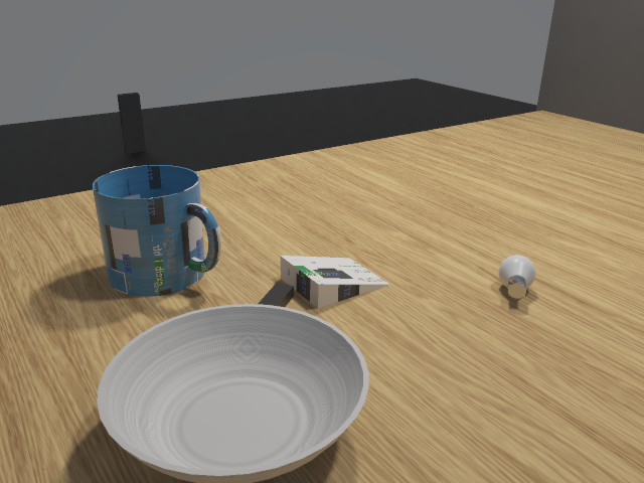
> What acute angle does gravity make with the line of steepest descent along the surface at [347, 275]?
73°.
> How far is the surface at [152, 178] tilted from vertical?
0°.
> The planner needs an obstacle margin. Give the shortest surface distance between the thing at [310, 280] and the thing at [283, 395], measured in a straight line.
6.6 cm.
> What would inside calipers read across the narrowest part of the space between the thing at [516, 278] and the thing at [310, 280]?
8.8 cm.
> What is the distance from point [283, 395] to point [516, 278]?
21.3 cm.
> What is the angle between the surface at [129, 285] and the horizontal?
89°.
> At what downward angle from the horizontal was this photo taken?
25°.
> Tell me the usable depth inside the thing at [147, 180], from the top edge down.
7.9 cm.
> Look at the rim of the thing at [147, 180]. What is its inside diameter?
7.9 cm.
